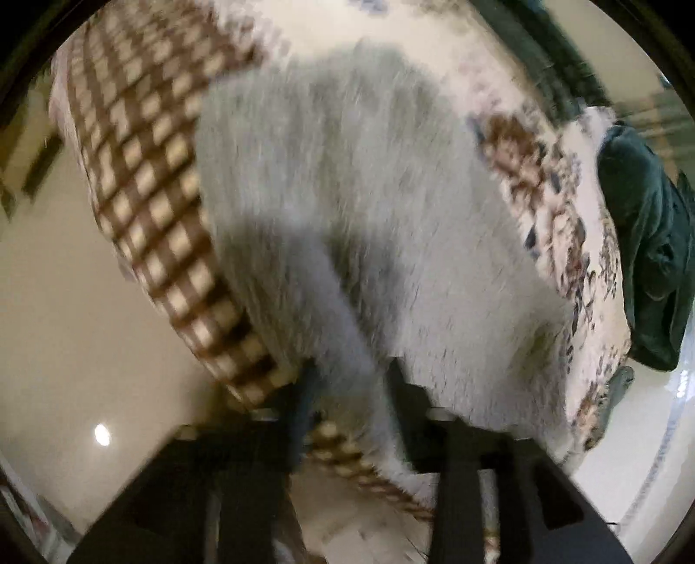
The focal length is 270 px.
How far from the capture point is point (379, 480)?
0.712 feet

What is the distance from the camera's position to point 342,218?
0.174 metres

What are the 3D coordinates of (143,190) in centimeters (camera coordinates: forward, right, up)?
(14.4, -15.3, 7.6)

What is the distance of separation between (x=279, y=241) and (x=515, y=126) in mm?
358

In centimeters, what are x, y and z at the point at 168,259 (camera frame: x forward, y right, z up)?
(16.0, -13.0, 2.4)

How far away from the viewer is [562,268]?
304mm

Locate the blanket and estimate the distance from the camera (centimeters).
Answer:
(143, 182), 14.3 centimeters

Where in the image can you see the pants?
(347, 195)

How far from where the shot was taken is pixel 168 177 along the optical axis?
0.489 ft

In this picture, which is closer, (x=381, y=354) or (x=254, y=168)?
(x=254, y=168)

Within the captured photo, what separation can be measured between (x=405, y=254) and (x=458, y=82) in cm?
25.6

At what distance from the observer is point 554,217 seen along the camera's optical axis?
0.296 metres

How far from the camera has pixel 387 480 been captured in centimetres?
21.4

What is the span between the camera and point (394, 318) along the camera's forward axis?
18.9 centimetres

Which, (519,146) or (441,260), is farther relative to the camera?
(519,146)

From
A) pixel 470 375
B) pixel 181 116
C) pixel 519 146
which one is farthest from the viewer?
pixel 519 146

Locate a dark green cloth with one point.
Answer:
(647, 242)

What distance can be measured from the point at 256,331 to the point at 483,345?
18.6 cm

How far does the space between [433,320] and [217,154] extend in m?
0.200

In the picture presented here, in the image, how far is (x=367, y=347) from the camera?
0.608 ft
